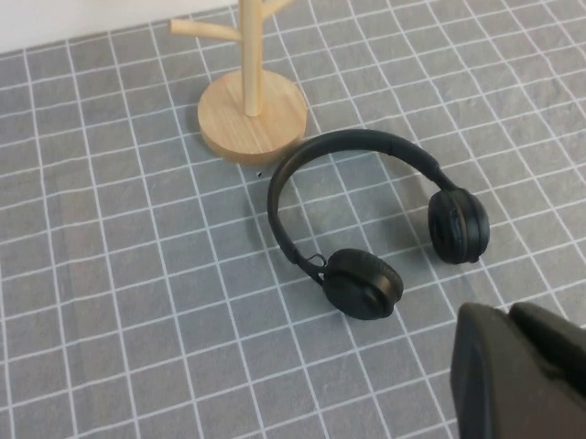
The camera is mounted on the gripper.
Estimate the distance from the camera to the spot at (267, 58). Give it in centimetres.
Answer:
Approximately 64.9 centimetres.
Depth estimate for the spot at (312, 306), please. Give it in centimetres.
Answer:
Approximately 50.2 centimetres.
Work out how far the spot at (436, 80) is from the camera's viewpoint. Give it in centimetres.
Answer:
Approximately 63.7 centimetres.
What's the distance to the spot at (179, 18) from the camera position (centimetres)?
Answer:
Approximately 67.7 centimetres.
